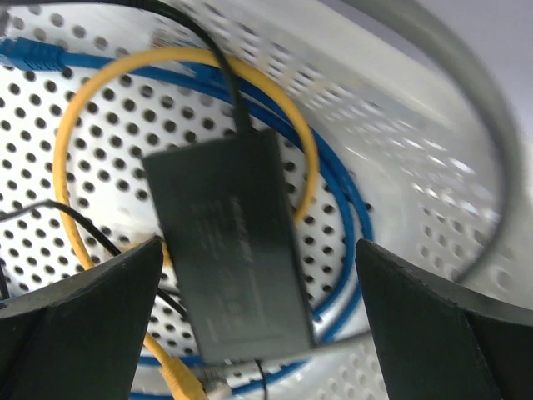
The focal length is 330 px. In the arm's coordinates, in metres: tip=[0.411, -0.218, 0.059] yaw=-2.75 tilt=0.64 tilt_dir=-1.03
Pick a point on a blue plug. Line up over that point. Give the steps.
Blue plug: at (37, 52)
Spot straight below the gripper: (258, 247)
Gap right in the image ~ -0.108 m
Gap up in the image ~ 0.087 m
Image right, in the arm's axes = (cos(yaw), sin(yaw)) = (cos(-2.75), sin(-2.75)) = (-0.924, -0.382)
Image up, in the arm's axes = (-sin(yaw), cos(yaw)) = (0.382, -0.924)
Move = gap right * image right + gap up * image up = -0.108 * (-0.924, -0.382) + 0.087 * (0.382, -0.924) = (0.133, -0.039) m
Target = tip + move = (0.411, -0.218) + (0.133, -0.039) = (0.544, -0.257) m
Length of the move = sqrt(0.133**2 + (-0.039)**2) = 0.139 m
Lined up to begin with (within 0.02 m)? 0.139 >= 0.02, so no
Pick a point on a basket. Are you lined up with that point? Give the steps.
Basket: at (400, 108)
Spot straight below the gripper: (258, 247)
Gap right in the image ~ 0.046 m
Gap up in the image ~ 0.059 m
Image right, in the arm's axes = (cos(yaw), sin(yaw)) = (cos(-2.75), sin(-2.75)) = (-0.924, -0.382)
Image up, in the arm's axes = (-sin(yaw), cos(yaw)) = (0.382, -0.924)
Move = gap right * image right + gap up * image up = 0.046 * (-0.924, -0.382) + 0.059 * (0.382, -0.924) = (-0.020, -0.072) m
Target = tip + move = (0.411, -0.218) + (-0.020, -0.072) = (0.391, -0.290) m
Length of the move = sqrt((-0.020)**2 + (-0.072)**2) = 0.075 m
Lined up (within 0.02 m)? 0.075 >= 0.02, so no
